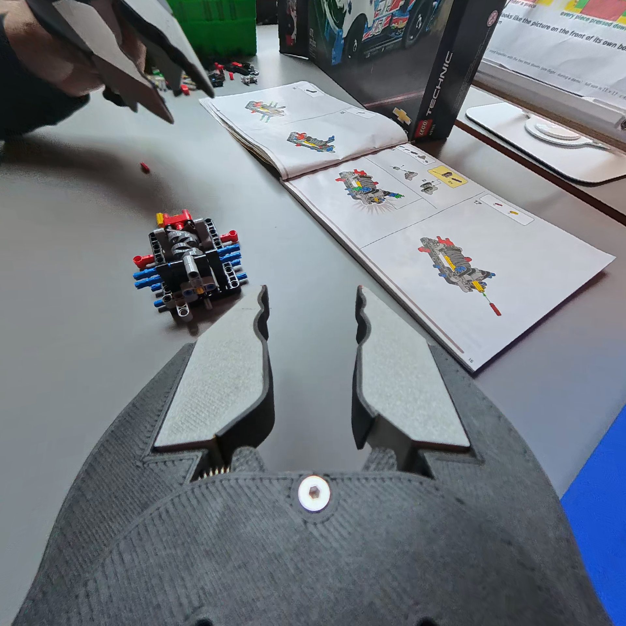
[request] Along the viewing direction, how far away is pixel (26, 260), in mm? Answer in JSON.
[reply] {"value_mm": 224}
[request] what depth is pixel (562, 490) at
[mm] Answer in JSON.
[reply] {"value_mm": 147}
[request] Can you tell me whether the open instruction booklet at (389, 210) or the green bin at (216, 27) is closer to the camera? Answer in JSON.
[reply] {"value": "open instruction booklet"}
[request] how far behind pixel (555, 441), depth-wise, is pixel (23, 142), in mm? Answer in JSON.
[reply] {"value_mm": 167}
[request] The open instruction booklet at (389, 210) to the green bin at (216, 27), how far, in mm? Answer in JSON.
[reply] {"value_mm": 543}
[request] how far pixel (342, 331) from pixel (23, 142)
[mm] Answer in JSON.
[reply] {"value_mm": 464}
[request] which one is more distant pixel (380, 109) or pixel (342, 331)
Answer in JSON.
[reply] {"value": "pixel (380, 109)"}
